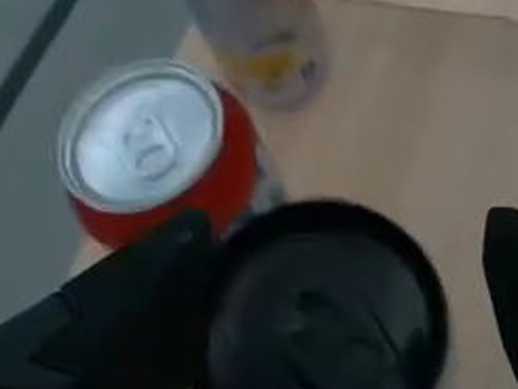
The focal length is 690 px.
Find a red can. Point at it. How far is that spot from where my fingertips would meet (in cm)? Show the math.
Where the fingertips would meet: at (355, 242), depth ≈ 11.0 cm
Red can: at (163, 155), depth ≈ 20.7 cm
Forward = object depth - fingertip depth = 20.7 - 11.0 = 9.7 cm
Right of the fingertips ≈ -4.9 cm
Down from the fingertips ≈ -0.9 cm
Total distance = √(forward² + right² + down²) = √(9.7² + (-4.9)² + (-0.9)²) = 10.9 cm
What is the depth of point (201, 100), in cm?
21.5
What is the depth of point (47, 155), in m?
1.629
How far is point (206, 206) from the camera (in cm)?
20.5
